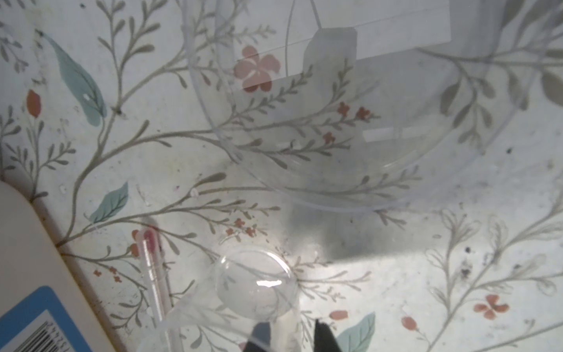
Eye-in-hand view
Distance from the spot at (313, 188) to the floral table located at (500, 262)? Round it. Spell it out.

eight centimetres

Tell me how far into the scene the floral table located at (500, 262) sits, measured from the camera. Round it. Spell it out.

ten centimetres

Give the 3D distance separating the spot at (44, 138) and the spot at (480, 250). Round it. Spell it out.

eighteen centimetres

